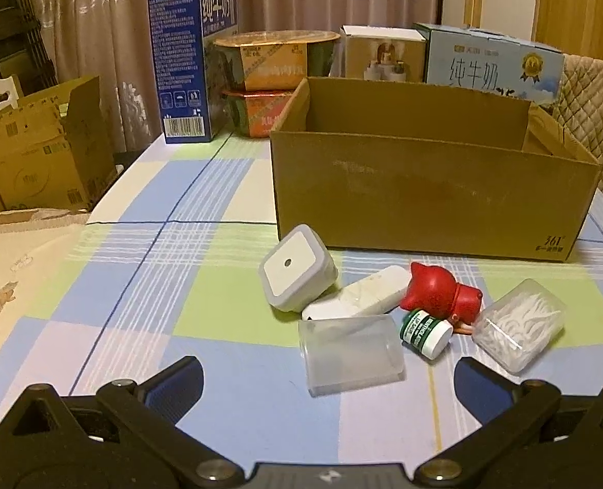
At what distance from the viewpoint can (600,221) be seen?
430 mm

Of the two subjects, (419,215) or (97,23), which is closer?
(419,215)

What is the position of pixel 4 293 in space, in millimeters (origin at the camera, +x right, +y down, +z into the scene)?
(-757, 108, 749)

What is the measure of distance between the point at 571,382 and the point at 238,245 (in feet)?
1.159

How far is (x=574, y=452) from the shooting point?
50 mm

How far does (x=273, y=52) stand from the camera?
0.525 metres

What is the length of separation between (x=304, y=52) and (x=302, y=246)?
13.84 inches

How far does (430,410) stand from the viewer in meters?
0.245

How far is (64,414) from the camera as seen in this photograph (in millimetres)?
70

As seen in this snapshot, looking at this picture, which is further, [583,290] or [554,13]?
[554,13]

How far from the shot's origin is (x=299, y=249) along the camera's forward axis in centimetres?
32.7

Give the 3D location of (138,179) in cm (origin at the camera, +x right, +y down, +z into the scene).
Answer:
(-24.9, -10.1, 54.5)

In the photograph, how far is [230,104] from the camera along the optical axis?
1.969 feet

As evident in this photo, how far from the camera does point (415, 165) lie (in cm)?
32.6

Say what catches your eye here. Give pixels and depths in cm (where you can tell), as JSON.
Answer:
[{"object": "white flat case", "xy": [364, 296], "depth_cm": 32.3}, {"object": "red figurine", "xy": [439, 293], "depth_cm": 29.6}, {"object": "small green-white bottle", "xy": [424, 334], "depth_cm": 27.3}, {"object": "dark blue milk carton", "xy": [192, 60], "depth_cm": 54.7}, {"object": "clear plastic case", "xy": [352, 360]}, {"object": "light blue milk carton", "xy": [493, 67], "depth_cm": 54.4}]

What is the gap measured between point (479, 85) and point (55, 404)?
68.6cm

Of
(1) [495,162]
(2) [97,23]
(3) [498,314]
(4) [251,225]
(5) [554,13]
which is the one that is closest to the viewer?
(3) [498,314]

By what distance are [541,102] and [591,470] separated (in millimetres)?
725
